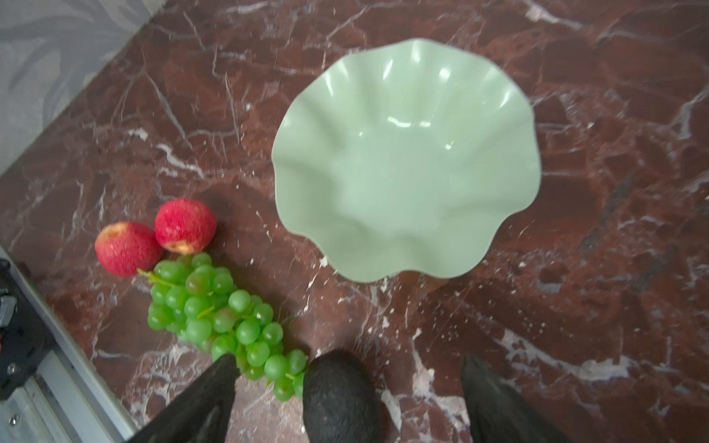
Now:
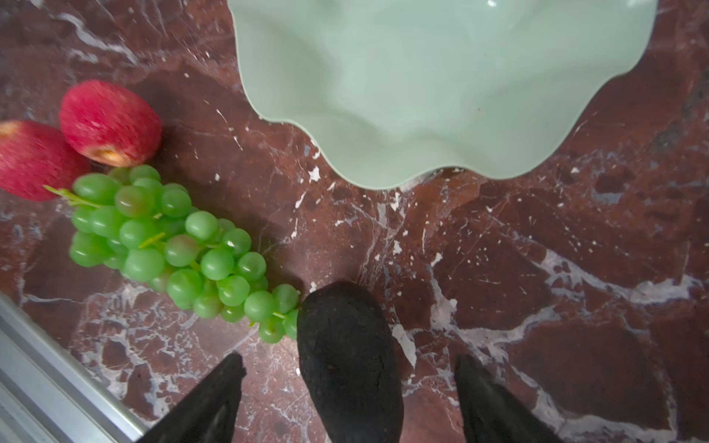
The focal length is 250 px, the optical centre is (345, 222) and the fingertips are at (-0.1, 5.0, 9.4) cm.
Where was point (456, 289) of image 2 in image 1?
[433, 360]
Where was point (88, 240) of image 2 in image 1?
[160, 310]
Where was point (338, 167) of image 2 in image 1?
[337, 266]
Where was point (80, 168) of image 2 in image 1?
[156, 254]
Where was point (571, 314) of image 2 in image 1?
[530, 387]
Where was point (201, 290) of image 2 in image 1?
[234, 352]
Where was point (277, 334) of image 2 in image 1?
[287, 393]
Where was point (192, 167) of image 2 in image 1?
[234, 253]
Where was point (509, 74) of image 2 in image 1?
[463, 195]
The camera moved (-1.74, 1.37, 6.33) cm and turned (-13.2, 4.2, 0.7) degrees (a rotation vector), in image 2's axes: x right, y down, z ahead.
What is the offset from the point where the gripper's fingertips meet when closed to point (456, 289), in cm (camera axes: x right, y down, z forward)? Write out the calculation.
Match in image 1: (433, 360)
Lens distortion: small
Corrected for the turn = (433, 360) rotated by (13.2, -4.2, -0.7) degrees = (407, 289)
Disparity in x = 407 - 456 = -49 px
Pixels from centre = 407 - 345 = 62 px
Depth = (focal length * move right - pixels from centre * move ahead) / disparity = (250 * (-1.74) - 62 * 6.33) / (-49) = (-435 - 392.46) / (-49) = -827.46 / (-49) = 16.9 cm
Right of the camera ≈ 7.5 cm
Down from the camera ≈ 4.3 cm
From the fingertips = (right, down, depth) - fingertips = (7.5, 4.3, 16.9) - (-0.1, 5.0, 9.4) = (7.6, -0.7, 7.5) cm
Is that point where the fingertips would close? no
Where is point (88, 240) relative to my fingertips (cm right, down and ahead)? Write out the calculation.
Match in image 1: (160, 310)
Lens distortion: small
Corrected for the turn = (160, 310) rotated by (13.2, -4.2, -0.7) degrees = (142, 255)
Disparity in x = 142 - 88 = 54 px
Pixels from centre = 142 - 345 = -203 px
Depth = (focal length * move right - pixels from centre * move ahead) / disparity = (250 * (-1.74) - (-203) * 6.33) / 54 = (-435 - (-1284.99)) / 54 = 849.99 / 54 = 15.7 cm
Right of the camera = (x - centre x) * depth / focal length = (88 - 345) * 15.7 / 250 = -16.1 cm
Down from the camera = (y - centre y) * depth / focal length = (240 - 222) * 15.7 / 250 = 1.1 cm
From the fingertips = (right, down, depth) - fingertips = (-16.1, 1.1, 15.7) - (-0.1, 5.0, 9.4) = (-16.0, -3.9, 6.3) cm
Is that point where the fingertips would close? no
